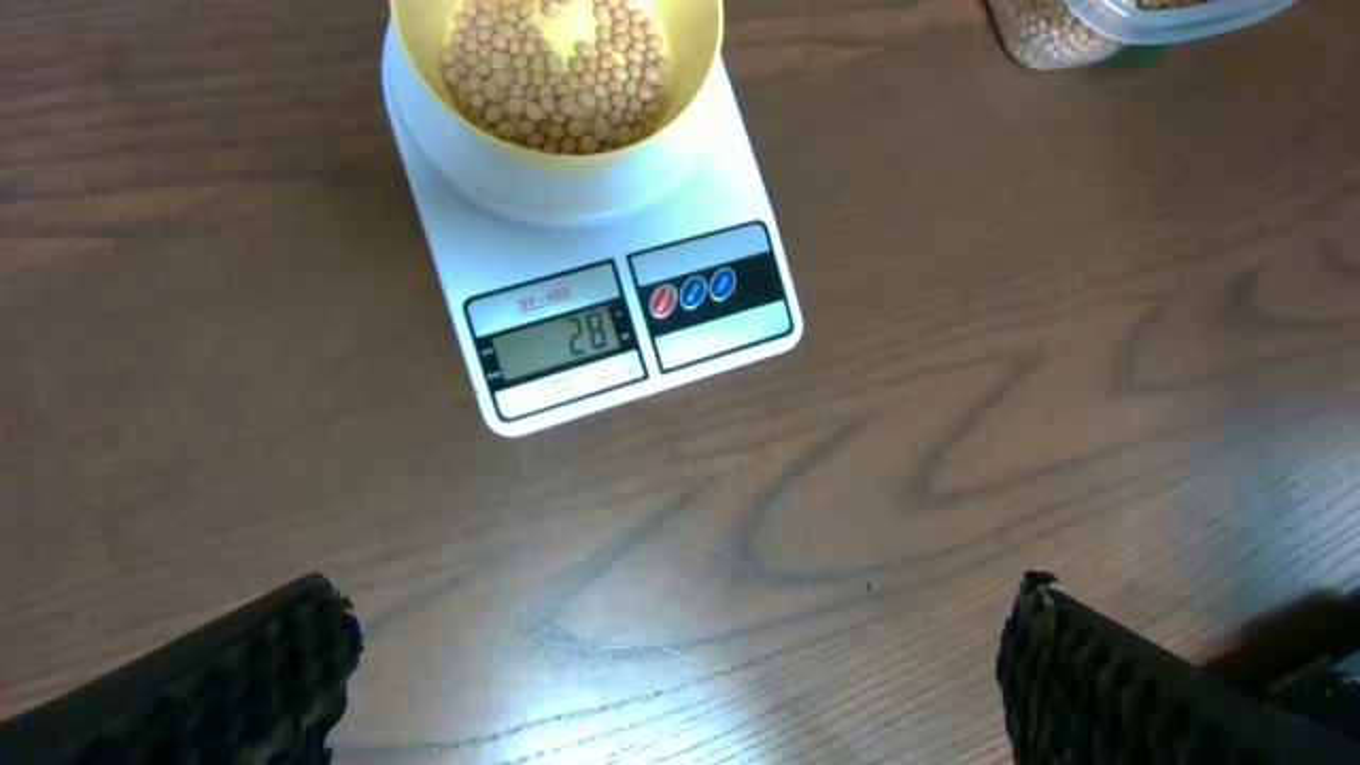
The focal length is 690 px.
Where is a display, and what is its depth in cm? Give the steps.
Position in the image: (574, 338)
Endpoints: (500, 360), (612, 327)
Size in pixels = √((612 − 500)² + (360 − 327)²) = 117 px
Physical size ≈ 5.0 cm
Distance from the camera = focal length × physical size ÷ size in pixels = 690 × 5.0 ÷ 117 = 29.5 cm
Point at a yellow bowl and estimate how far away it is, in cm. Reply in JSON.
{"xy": [695, 35], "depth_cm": 27.7}
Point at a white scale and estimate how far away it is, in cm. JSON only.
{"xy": [606, 311], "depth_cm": 30.6}
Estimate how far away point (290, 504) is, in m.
0.29
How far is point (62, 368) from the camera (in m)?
0.28
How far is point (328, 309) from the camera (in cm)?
30.1
